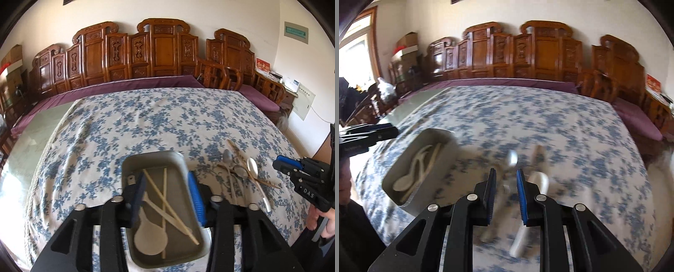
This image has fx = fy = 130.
<question>From the grey metal tray seen at x=153, y=159, how far is the blue floral tablecloth seen at x=157, y=119? Measure in inches. Answer in JSON.</question>
<answer>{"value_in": 7.8}</answer>
<question>Compute the depth of the spot at pixel x=229, y=50 in camera coordinates. Measure in inches. Answer in JSON.</question>
<answer>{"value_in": 41.4}</answer>
<question>is the blue floral tablecloth seen at x=157, y=119 closer than 40 inches to the camera
Answer in JSON.</question>
<answer>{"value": true}</answer>
<question>Tell me the distance from the viewpoint to the white spoon seen at x=149, y=238. Measure in inches. Answer in JSON.</question>
<answer>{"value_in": 6.8}</answer>
<question>Can you see whether the grey metal tray seen at x=153, y=159 or the spot at pixel x=63, y=130 is farther from the camera? Answer in JSON.</question>
<answer>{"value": "spot at pixel x=63, y=130"}</answer>
